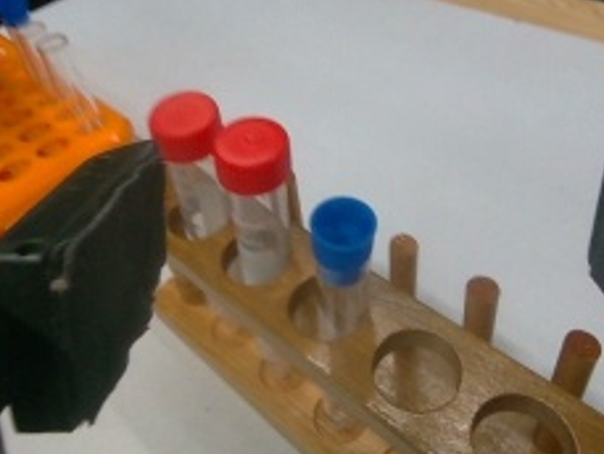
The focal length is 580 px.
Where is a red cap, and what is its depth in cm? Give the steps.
Position in the image: (254, 143)
Opposite edges: (214, 157), (288, 157)
Span in pixels = 288 − 214 = 74 px
Physical span ≈ 1.9 cm
Distance from the camera = focal length × physical span ÷ span in pixels = 580 × 1.9 ÷ 74 = 14.9 cm
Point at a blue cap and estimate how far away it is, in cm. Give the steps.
Position in the image: (344, 217)
Opposite edges: (342, 196), (342, 283)
Span in pixels = 283 − 196 = 87 px
Physical span ≈ 2.1 cm
Distance from the camera = focal length × physical span ÷ span in pixels = 580 × 2.1 ÷ 87 = 14.0 cm
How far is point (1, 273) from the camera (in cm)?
6.2
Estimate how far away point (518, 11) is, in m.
0.489
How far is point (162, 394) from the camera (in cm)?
24.0
